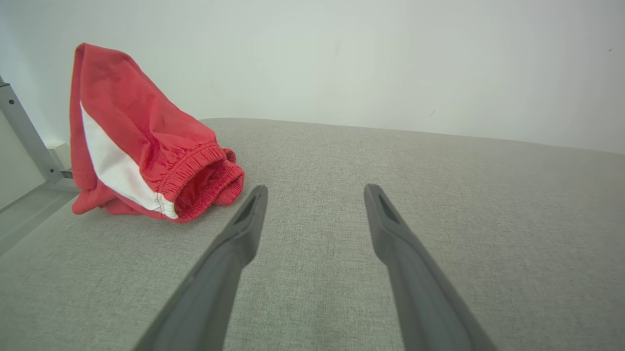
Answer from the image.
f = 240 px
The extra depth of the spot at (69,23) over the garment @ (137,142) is 36 cm.
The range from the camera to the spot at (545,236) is 24 cm.
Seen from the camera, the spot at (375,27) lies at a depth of 53 cm.
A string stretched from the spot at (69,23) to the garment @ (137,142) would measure 71 cm.
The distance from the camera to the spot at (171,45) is 58 cm.
